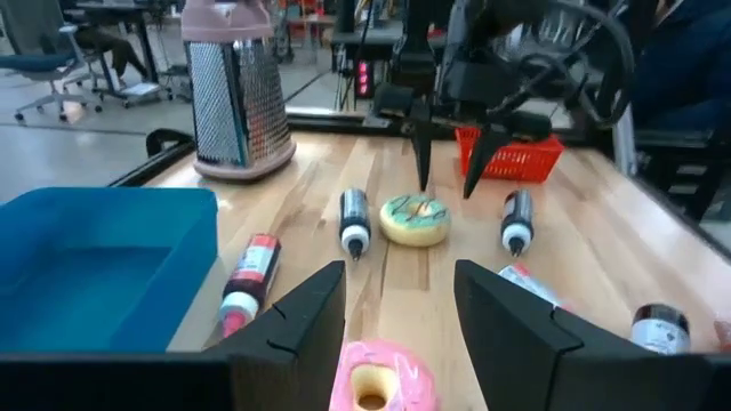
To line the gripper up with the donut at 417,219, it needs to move 4.2 centimeters right.
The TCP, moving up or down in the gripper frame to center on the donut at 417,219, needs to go 9.3 centimeters down.
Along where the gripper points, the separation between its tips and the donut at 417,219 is 28.0 centimeters.
